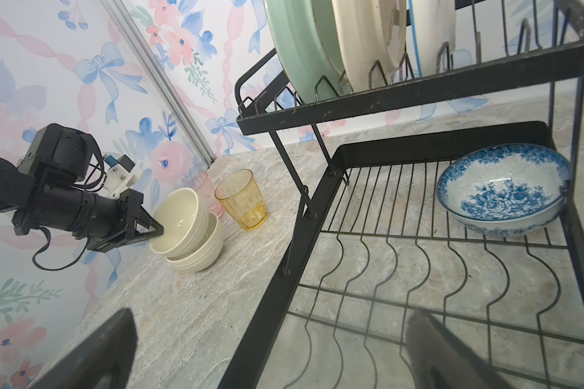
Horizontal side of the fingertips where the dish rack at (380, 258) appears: right
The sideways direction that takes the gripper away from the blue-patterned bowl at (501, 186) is left.
